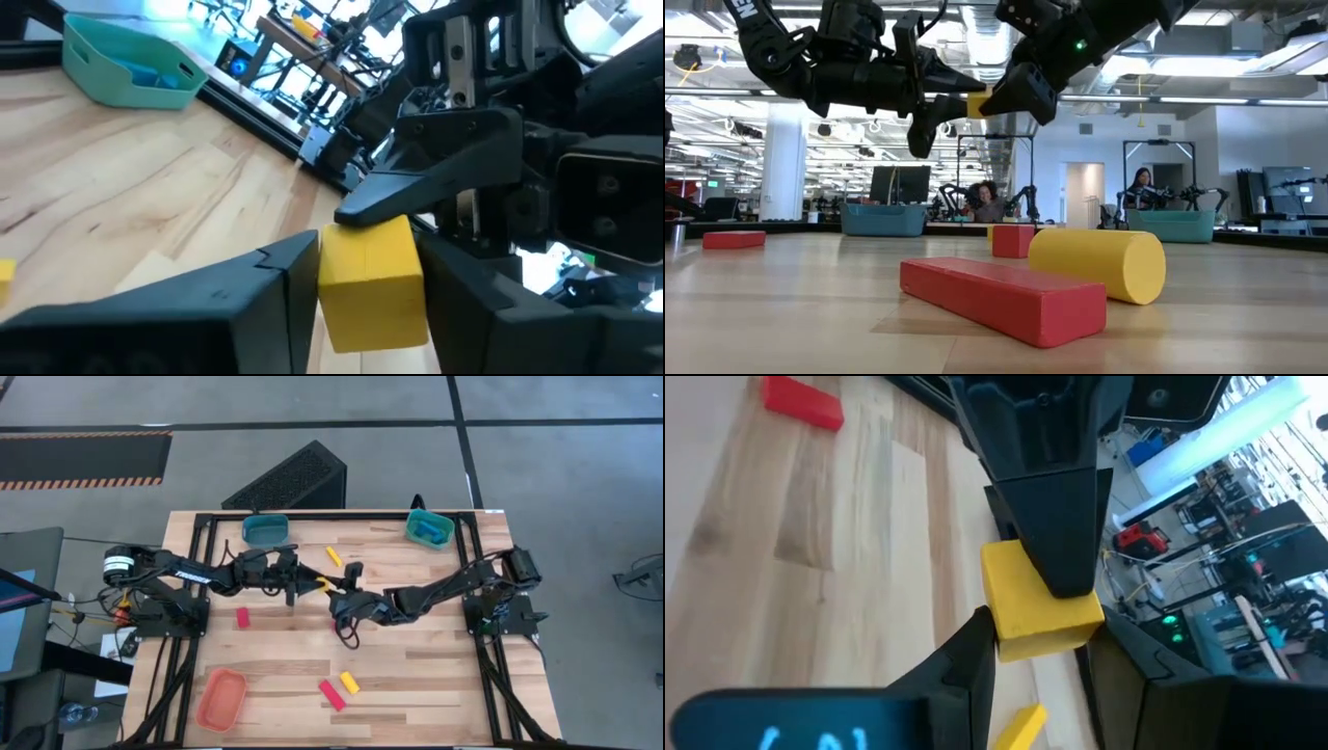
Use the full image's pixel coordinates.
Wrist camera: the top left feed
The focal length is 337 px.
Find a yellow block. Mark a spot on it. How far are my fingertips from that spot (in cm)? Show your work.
Where the fingertips would meet: at (365, 249), depth ≈ 11.0 cm
Yellow block: at (373, 280), depth ≈ 9.0 cm
Ahead = object depth − fingertip depth = 9.0 − 11.0 = -2.0 cm
Right of the fingertips ≈ 0.0 cm
Down from the fingertips ≈ 0.5 cm
Total distance = √(ahead² + right² + down²) = √((-2.0)² + 0.0² + 0.5²) = 2.1 cm
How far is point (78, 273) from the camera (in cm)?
23.3
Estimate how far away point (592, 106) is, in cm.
18.2
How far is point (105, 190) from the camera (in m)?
0.30
